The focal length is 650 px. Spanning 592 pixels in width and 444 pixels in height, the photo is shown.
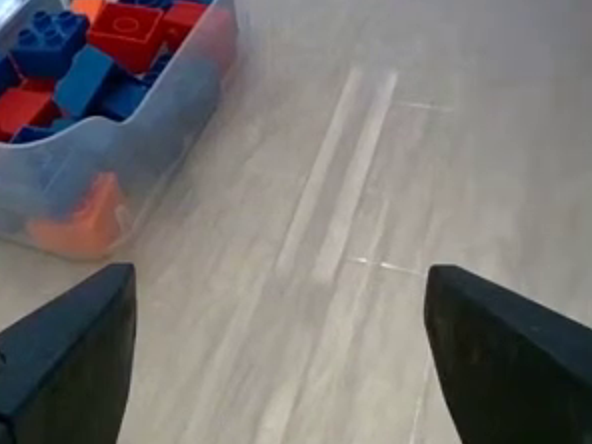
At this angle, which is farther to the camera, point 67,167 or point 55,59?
point 55,59

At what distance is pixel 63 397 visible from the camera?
7.1 centimetres

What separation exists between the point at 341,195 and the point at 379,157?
2.9 centimetres

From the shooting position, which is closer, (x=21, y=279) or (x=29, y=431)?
(x=29, y=431)

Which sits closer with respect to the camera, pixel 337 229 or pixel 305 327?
pixel 305 327

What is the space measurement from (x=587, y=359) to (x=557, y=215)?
8.58 inches

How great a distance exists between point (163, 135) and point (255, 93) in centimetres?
7.4

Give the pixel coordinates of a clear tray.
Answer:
[9, 191]

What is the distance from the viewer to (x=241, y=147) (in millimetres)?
322

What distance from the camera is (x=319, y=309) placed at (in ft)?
0.855

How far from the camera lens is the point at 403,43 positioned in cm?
36.2

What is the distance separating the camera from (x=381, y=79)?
34.6 centimetres

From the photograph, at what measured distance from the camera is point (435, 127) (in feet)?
1.048

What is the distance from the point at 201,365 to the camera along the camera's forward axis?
248 mm

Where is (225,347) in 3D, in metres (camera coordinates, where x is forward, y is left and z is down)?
(0.253, 0.028, 0.048)

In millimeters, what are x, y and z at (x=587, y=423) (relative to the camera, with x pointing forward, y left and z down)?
(71, -29, 20)

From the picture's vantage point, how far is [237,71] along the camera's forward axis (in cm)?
35.9

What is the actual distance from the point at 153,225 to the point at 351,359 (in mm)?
109
